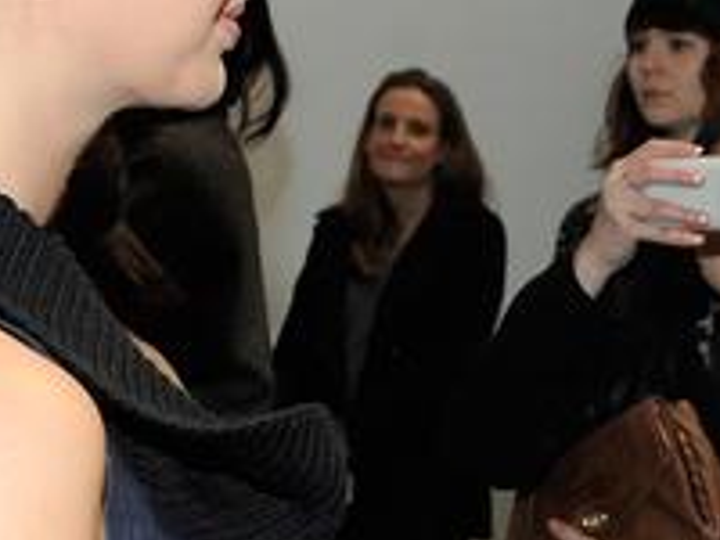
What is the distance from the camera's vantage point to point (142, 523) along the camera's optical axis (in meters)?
1.22

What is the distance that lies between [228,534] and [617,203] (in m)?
1.92

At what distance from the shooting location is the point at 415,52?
588 cm

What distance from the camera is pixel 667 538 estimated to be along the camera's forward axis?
2.97 meters

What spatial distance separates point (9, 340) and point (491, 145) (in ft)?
16.1

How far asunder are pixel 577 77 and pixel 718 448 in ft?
10.3

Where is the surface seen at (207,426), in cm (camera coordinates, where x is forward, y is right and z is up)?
(124, -8, -8)

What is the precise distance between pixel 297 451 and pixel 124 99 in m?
0.22

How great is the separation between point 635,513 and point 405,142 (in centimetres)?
241

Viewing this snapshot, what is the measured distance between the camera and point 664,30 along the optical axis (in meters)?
4.54

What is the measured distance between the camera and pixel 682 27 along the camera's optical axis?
4507 millimetres

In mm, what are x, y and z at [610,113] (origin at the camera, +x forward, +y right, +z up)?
(4731, 489, 307)

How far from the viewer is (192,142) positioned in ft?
9.61

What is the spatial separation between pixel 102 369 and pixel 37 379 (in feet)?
0.24

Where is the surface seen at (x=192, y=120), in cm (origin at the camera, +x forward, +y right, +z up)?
(296, -20, 18)

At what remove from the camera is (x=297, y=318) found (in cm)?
529

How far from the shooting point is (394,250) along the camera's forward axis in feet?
17.3

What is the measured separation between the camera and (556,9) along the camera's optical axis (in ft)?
20.1
